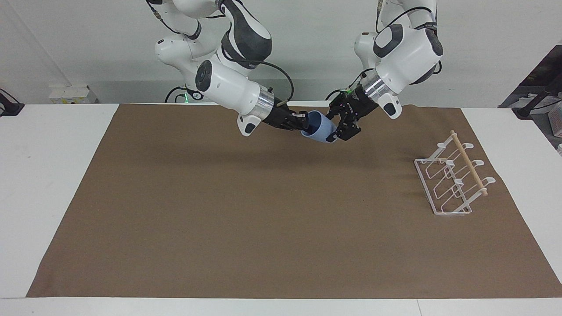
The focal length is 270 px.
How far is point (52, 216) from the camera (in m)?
0.911
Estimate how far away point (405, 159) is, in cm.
107.3
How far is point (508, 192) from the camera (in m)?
1.003
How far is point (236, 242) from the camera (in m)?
0.875
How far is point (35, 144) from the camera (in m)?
1.080
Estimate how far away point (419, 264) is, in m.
0.841
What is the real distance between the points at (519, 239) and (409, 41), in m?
0.800
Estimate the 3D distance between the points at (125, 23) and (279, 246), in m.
1.529
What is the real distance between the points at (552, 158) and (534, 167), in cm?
12.0
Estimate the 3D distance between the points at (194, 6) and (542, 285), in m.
1.282
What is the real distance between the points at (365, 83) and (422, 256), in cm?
58.4
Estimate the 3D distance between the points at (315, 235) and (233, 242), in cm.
26.8
